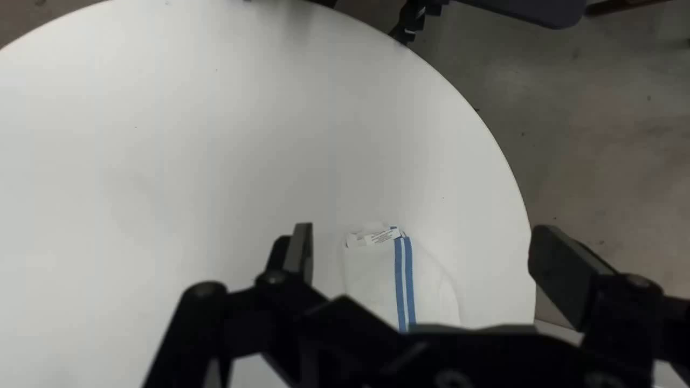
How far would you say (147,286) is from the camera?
20.92 inches

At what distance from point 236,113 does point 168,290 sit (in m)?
0.255

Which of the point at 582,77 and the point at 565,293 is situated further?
the point at 582,77

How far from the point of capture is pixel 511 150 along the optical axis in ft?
5.027

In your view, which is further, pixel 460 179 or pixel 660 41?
pixel 660 41

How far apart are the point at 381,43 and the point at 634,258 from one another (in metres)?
1.703

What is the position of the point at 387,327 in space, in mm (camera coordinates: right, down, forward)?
(9, 30, 89)

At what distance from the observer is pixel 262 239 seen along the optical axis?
54.3 cm

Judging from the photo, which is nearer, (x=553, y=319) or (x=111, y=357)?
(x=111, y=357)

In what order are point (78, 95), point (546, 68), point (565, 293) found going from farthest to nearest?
point (546, 68) → point (78, 95) → point (565, 293)

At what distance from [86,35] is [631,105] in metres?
1.826

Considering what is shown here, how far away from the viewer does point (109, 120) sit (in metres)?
0.495

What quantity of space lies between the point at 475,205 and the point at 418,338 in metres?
0.515

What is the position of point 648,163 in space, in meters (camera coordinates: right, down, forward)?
(1.235, -0.133, 1.617)

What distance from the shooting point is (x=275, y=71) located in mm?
514

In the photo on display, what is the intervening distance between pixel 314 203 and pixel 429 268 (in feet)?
0.634

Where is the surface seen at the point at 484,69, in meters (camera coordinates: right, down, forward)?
(0.521, -0.473, 1.483)

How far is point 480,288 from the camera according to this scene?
59.6 cm

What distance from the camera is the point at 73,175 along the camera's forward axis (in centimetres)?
49.9

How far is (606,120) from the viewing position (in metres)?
1.572

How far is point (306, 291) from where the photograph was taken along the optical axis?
0.111 m

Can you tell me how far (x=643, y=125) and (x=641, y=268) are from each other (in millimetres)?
601

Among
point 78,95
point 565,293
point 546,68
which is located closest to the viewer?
point 565,293
